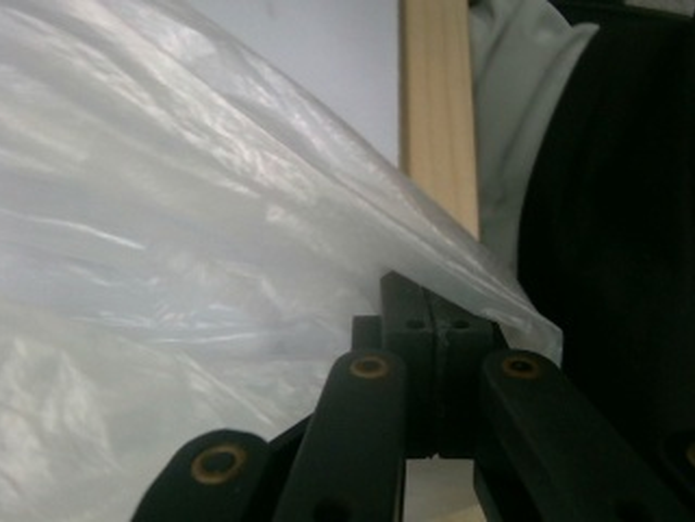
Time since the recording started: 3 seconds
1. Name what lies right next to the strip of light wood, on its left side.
A flat, pale surface
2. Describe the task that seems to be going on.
Pulling or moving a plastic sheet or bag
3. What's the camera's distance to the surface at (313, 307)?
about 120mm
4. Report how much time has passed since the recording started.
3 seconds have passed since the recording started.
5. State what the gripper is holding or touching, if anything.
Clear, wrinkled plastic
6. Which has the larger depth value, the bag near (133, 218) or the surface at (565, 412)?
the bag near (133, 218)
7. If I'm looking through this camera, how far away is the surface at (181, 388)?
about 122mm
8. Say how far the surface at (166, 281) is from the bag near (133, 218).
about 17mm
